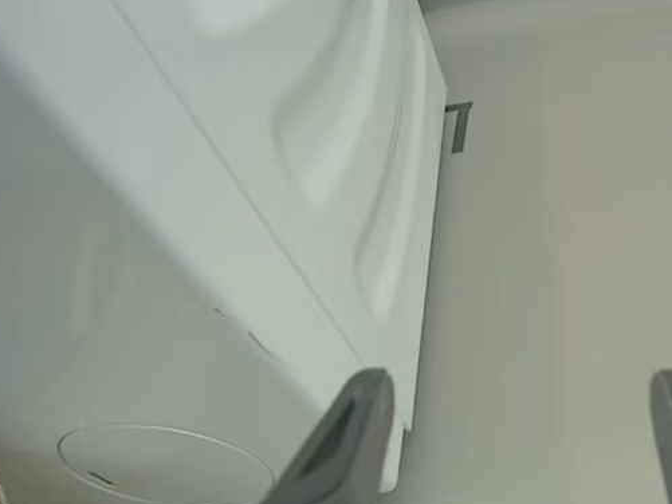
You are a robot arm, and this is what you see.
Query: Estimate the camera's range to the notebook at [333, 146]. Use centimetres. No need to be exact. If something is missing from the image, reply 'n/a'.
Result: n/a
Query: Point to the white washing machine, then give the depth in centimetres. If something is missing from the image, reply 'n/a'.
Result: [39, 157], 22 cm
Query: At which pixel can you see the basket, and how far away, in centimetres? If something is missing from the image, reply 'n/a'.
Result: n/a
